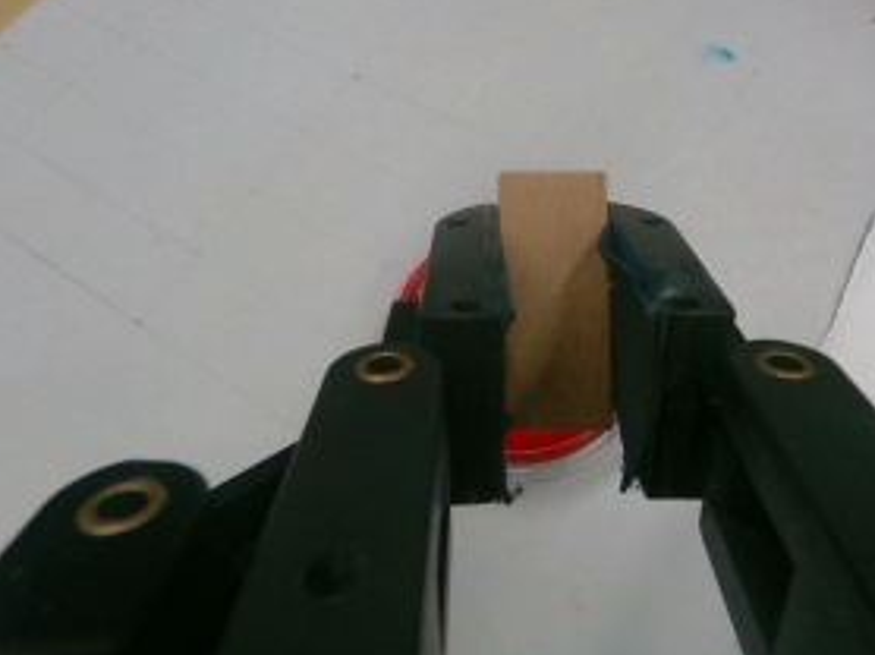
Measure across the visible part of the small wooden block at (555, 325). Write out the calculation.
Physical size ~ 3.7 cm
Opposite edges: (551, 173), (558, 425)
Size in the image = sqrt((558 - 551)**2 + (425 - 173)**2) = 252 px
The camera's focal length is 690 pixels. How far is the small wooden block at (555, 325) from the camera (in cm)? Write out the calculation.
Depth = focal length * physical size / size in the image = 690 * 3.7 / 252 = 10.1 cm
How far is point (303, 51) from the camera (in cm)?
27.0
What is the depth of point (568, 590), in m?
0.184
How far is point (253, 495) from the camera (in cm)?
7.0
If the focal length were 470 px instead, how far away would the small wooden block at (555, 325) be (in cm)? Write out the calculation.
Depth = focal length * physical size / size in the image = 470 * 3.7 / 252 = 6.9 cm
